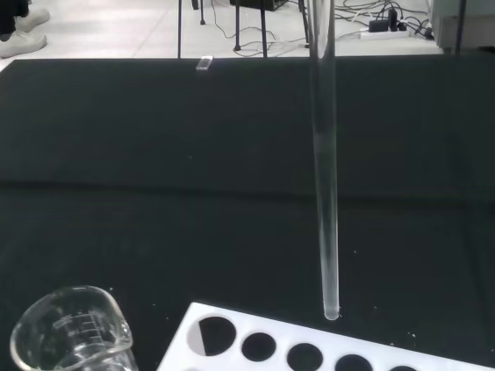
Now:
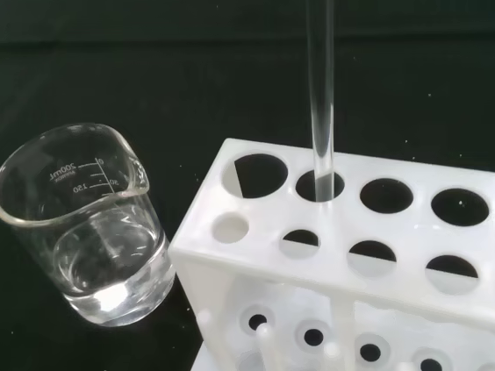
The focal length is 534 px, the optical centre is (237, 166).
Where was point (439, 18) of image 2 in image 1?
[367, 185]
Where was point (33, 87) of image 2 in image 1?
[30, 223]
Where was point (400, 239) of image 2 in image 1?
out of view
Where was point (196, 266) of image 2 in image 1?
out of view
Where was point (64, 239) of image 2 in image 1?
out of view
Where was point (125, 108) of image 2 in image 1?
[109, 248]
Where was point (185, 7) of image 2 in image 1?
[164, 156]
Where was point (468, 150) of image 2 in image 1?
[381, 305]
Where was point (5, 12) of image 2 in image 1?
[7, 148]
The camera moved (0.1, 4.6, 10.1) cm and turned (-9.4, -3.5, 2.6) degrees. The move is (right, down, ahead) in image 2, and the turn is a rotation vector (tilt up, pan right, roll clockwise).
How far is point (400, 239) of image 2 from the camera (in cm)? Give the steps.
Same point in image 1: out of view, so can't triangulate
Estimated depth ≈ 21.2 cm
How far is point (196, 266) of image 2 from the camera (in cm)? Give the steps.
Same point in image 1: out of view, so can't triangulate
Estimated depth ≈ 23.2 cm
